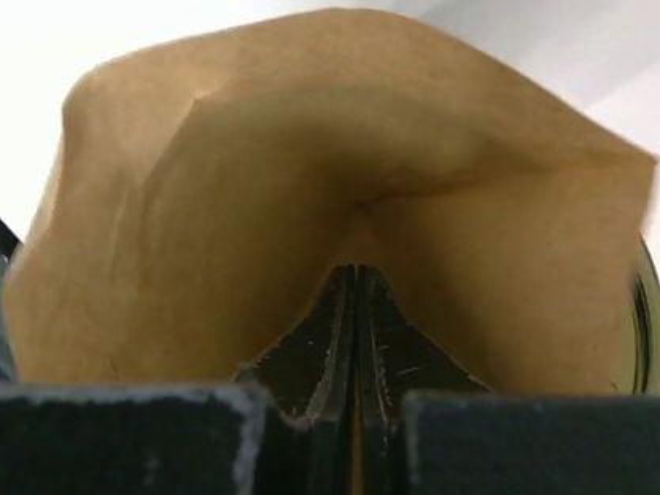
Operator: Between the surface at 622,59 and the surface at 301,398, which is nearer the lens?
Robot: The surface at 301,398.
Operator: Tell me the distance from the viewpoint to the surface at 554,121. Write numbers in words.
Robot: One hundred millimetres.
Operator: Identify the one closer to the camera: the surface at 382,45 or the surface at 77,46.
Robot: The surface at 382,45.
Operator: Which is nearer to the camera, would you say: the surface at 86,67 or the surface at 45,484?
Robot: The surface at 45,484.
